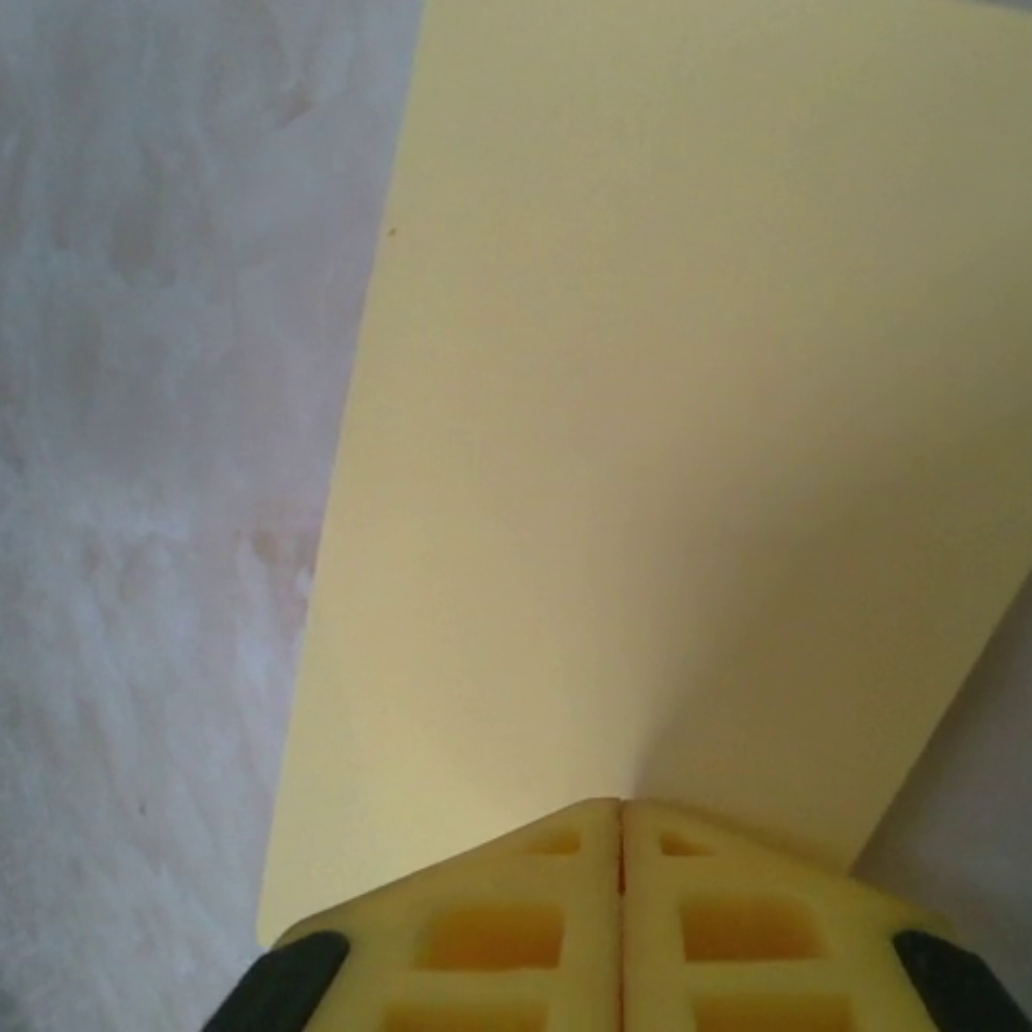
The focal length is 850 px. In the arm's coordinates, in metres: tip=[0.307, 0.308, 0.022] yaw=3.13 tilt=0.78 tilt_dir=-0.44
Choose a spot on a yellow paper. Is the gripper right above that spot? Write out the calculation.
Yellow paper: pixel (772, 306)
Where the gripper would land: (679, 810)
Gap right in the image ≈ 0.012 m
Gap up in the image ≈ 0.058 m
Image right, in the arm's axes = (cos(yaw), sin(yaw)) = (cos(3.13), sin(3.13)) = (-1.000, 0.012)
Image up, in the arm's axes = (-sin(yaw), cos(yaw)) = (-0.012, -1.000)
Move = gap right × image right + gap up × image up = 0.012 × (-1.000, 0.012) + 0.058 × (-0.012, -1.000) = (-0.013, -0.058) m
New position = tip + move = (0.307, 0.308) + (-0.013, -0.058) = (0.294, 0.250) m
Distance to move = √((-0.013)² + (-0.058)²) = 0.059 m
Lined up (within 0.02 m)? 0.059 ≥ 0.02, so no
